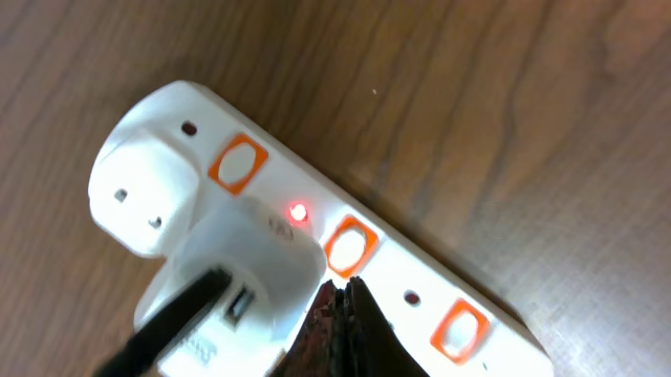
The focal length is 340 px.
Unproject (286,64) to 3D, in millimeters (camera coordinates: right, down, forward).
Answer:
(-20, -52, 145)

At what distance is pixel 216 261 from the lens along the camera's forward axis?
100 mm

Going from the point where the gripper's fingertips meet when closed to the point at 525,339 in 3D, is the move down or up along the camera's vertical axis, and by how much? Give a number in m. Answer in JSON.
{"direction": "down", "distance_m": 0.025}

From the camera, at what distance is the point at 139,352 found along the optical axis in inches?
2.90

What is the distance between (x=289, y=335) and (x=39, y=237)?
16.2cm

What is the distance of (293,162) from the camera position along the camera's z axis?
135 mm

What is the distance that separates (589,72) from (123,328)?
0.815ft

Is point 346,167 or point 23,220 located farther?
point 23,220

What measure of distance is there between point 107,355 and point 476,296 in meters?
0.196

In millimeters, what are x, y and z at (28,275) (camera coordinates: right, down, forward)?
(-168, 49, 186)

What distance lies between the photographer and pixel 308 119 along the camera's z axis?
0.485 feet

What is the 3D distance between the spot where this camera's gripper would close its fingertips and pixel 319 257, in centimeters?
2.1

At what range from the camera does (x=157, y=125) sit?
13.1 cm

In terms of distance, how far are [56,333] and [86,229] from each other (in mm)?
68

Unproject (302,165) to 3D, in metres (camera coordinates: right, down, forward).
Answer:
(-0.012, -0.009, 0.140)

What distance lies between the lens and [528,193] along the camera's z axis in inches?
5.45

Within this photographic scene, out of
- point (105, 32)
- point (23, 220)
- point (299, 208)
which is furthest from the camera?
point (23, 220)

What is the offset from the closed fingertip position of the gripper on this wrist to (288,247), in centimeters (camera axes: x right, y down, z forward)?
(-1.3, -1.6, 0.9)

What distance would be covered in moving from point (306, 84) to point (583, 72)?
0.354ft

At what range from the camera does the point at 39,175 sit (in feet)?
0.570

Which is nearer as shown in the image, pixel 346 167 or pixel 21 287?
pixel 346 167

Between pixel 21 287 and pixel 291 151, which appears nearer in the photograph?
pixel 291 151

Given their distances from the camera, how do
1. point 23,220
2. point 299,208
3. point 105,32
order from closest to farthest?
point 299,208, point 105,32, point 23,220

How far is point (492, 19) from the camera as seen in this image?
0.130 meters

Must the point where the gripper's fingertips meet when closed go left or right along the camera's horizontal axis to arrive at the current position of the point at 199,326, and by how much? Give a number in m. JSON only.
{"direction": "left", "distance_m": 0.041}

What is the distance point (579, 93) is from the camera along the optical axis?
129mm

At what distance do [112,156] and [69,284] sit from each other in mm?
98
